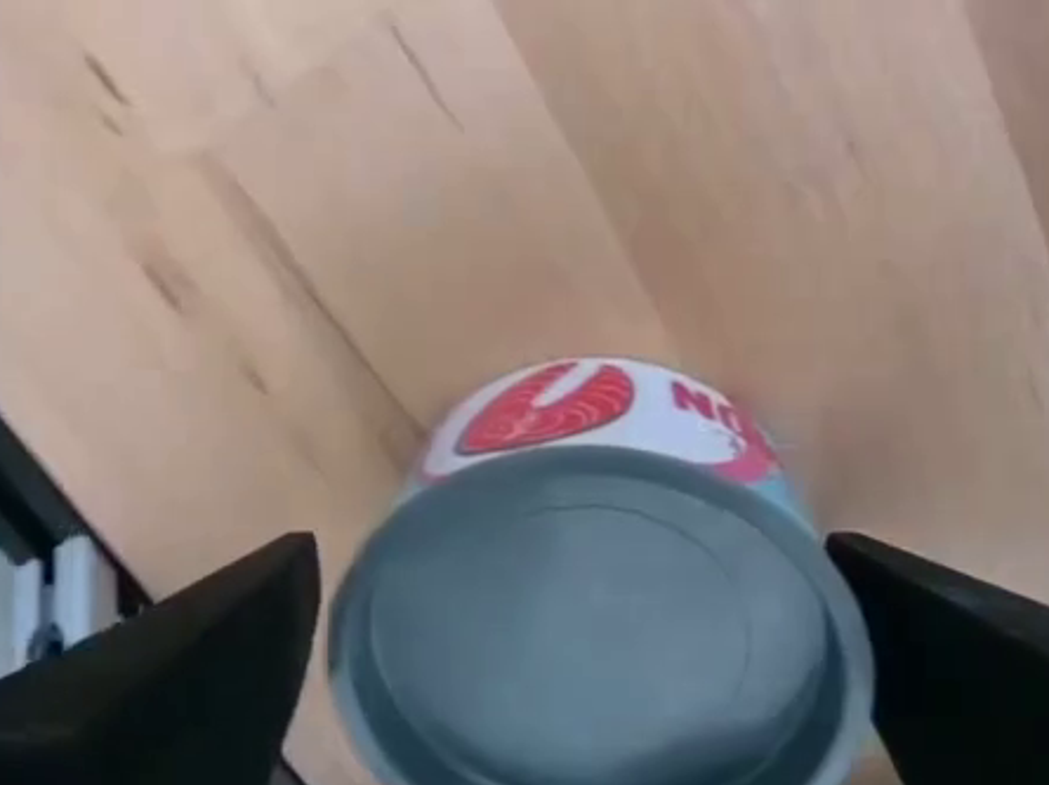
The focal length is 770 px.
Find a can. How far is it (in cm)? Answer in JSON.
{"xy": [602, 656], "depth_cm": 9.7}
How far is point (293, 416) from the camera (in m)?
0.11
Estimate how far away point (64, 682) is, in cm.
6.4
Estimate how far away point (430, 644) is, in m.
0.10
